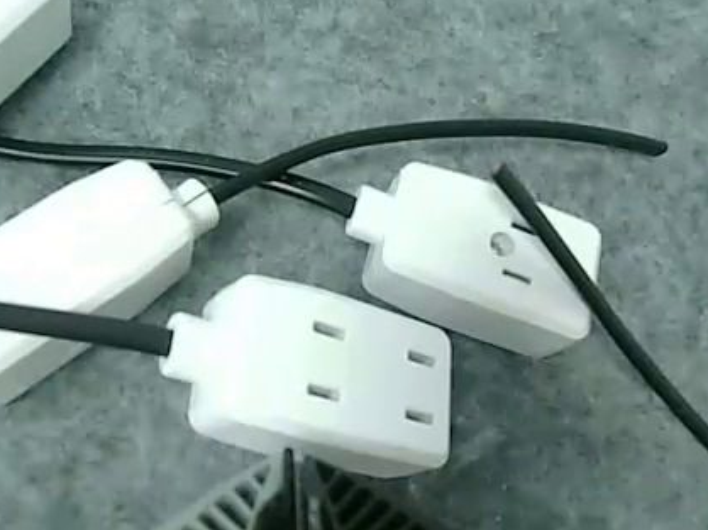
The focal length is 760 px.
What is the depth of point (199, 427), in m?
0.144
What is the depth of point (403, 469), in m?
0.154
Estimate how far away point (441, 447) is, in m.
0.150
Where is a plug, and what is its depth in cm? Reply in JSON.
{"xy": [293, 366], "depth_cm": 14.2}
